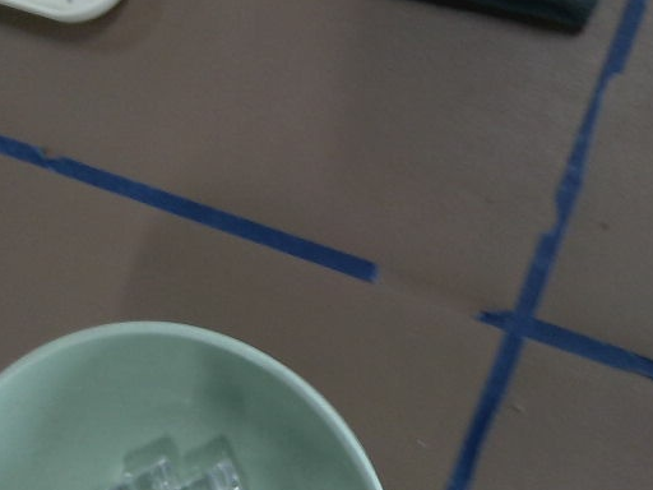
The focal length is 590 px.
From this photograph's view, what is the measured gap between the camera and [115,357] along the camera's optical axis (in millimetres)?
187

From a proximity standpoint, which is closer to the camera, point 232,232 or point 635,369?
point 635,369

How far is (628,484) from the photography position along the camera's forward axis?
251mm

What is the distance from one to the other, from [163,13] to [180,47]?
23mm

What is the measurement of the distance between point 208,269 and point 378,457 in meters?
0.124

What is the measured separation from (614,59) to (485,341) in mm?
149

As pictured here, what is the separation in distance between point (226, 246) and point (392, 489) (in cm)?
14.2

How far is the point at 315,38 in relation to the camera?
312 mm

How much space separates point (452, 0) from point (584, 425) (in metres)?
0.216

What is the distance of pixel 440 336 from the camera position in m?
0.276

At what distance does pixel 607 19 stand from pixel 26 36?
0.313 metres

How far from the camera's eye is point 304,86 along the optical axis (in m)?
0.308

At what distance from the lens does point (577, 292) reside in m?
0.269

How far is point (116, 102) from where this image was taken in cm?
32.5

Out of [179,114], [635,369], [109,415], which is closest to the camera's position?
[109,415]

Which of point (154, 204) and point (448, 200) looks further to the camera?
point (154, 204)

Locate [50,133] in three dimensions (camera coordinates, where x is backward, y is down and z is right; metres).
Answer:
(-0.329, -0.061, -0.151)

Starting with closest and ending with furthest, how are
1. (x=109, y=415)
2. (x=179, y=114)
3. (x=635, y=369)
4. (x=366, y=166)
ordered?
(x=109, y=415)
(x=635, y=369)
(x=366, y=166)
(x=179, y=114)

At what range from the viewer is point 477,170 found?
0.937 ft

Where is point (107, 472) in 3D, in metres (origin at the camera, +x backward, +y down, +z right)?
(-0.198, 0.076, -0.073)

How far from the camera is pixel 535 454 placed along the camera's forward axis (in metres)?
0.260

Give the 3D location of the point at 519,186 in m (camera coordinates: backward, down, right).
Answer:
(-0.281, -0.028, 0.093)
